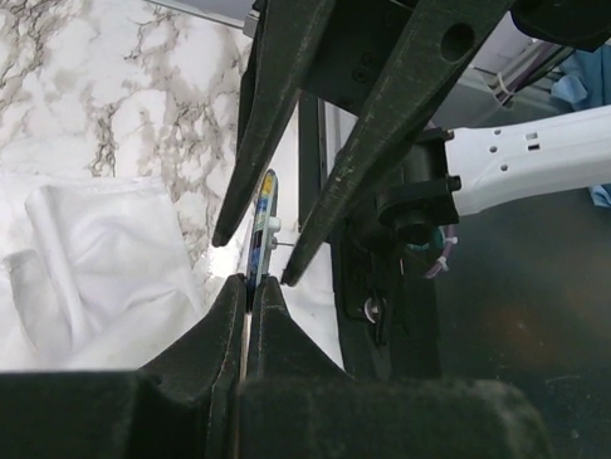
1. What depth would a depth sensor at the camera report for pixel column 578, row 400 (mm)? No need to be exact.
583 mm.
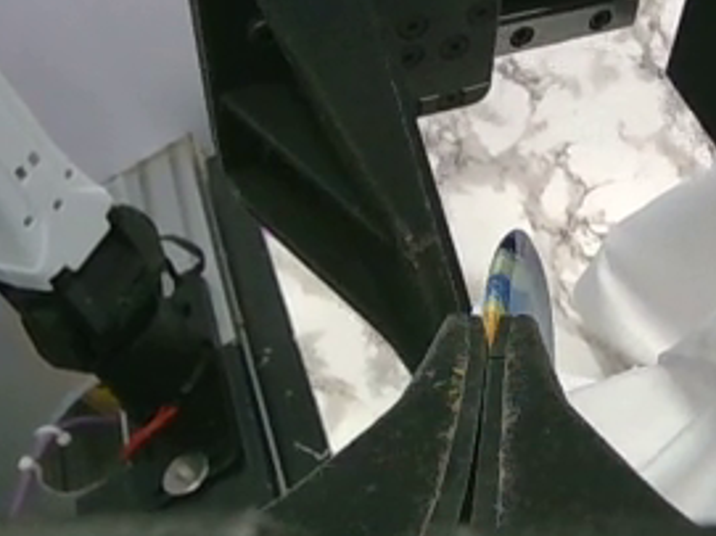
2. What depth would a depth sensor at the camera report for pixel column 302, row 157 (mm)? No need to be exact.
188 mm.
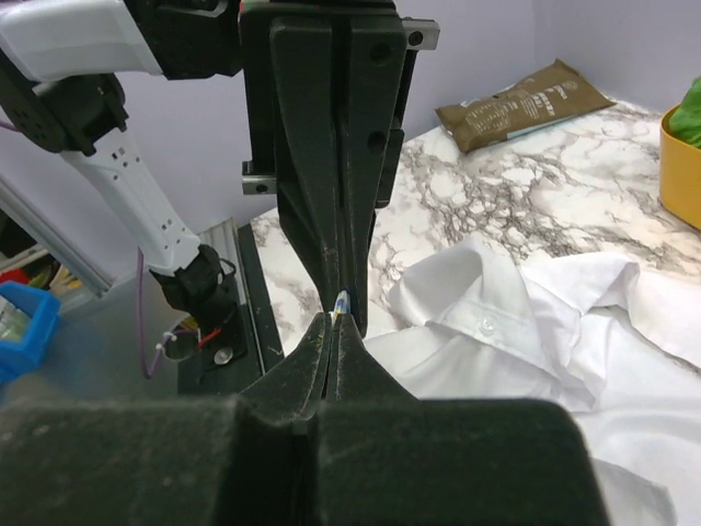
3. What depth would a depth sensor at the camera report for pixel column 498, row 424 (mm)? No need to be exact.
33 mm.
